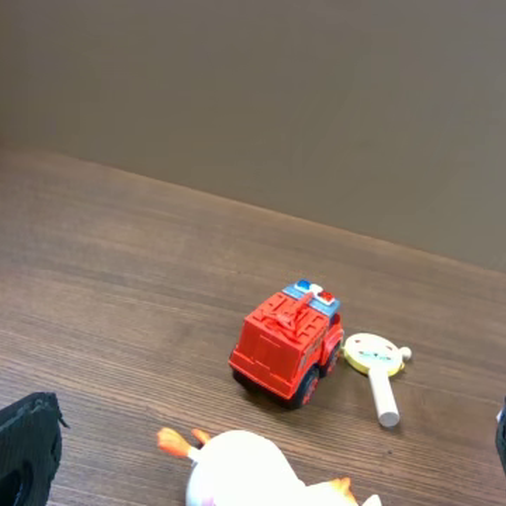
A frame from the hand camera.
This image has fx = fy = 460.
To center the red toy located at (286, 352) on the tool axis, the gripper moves 3 mm right and 116 mm down.
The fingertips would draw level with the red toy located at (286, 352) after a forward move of 168 mm.
